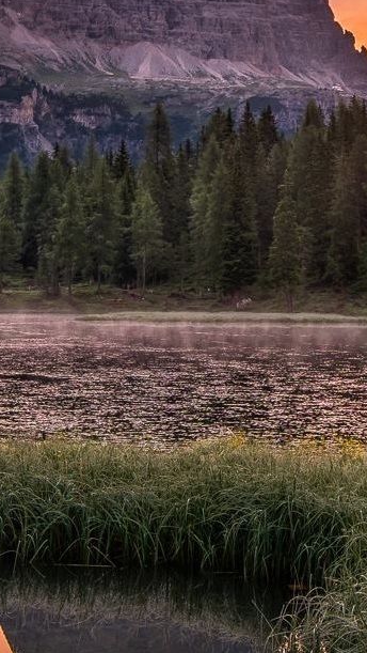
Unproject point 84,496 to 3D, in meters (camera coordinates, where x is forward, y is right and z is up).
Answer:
(13.11, -1.41, -2.41)

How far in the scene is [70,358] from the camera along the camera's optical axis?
40931 mm

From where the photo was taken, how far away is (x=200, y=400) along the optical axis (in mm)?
27810

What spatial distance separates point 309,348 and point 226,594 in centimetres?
3705

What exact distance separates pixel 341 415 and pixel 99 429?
7334 millimetres

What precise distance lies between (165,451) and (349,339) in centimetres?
4084

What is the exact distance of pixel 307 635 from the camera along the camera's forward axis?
818 cm

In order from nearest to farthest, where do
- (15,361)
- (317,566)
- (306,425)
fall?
(317,566), (306,425), (15,361)

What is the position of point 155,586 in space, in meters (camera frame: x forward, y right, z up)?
(12.13, -0.38, -3.36)

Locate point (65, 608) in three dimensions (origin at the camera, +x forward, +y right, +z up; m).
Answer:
(11.34, -1.45, -3.42)

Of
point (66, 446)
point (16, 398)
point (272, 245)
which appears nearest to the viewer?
point (66, 446)

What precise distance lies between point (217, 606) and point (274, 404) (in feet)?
51.4

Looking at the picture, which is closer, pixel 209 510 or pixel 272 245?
pixel 209 510

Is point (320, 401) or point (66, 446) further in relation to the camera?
point (320, 401)

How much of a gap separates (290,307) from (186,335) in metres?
21.4

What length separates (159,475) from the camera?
14.0 m

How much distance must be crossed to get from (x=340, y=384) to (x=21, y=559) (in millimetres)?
21382

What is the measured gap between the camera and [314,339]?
55753 mm

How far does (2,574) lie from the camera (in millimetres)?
12295

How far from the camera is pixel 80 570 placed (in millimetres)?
12527

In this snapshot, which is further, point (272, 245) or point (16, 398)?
point (272, 245)

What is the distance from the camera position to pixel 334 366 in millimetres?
39098

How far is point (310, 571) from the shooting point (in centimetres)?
1207
